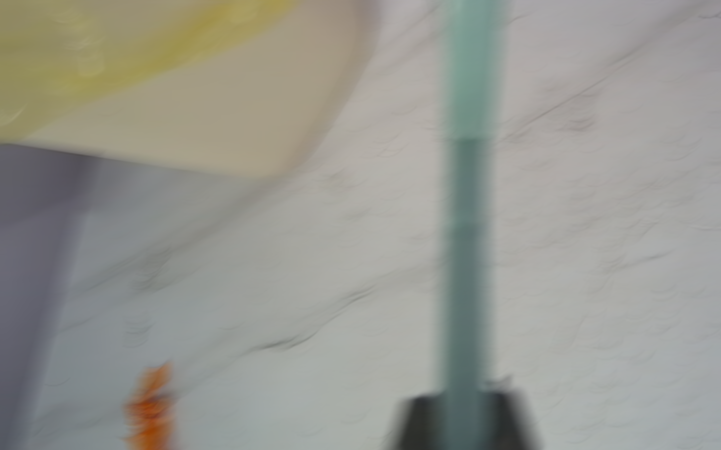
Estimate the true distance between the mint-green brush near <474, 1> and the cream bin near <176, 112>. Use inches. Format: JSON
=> {"answer_in": 12.1}
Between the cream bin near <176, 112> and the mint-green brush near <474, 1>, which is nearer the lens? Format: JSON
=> {"answer": "mint-green brush"}
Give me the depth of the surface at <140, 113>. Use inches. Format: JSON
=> {"answer_in": 13.5}
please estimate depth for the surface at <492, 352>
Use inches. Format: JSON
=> {"answer_in": 13.2}
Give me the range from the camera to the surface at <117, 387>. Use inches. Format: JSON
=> {"answer_in": 23.5}
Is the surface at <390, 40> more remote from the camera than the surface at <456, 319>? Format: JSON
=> {"answer": true}
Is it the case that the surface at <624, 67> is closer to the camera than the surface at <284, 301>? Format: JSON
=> {"answer": true}
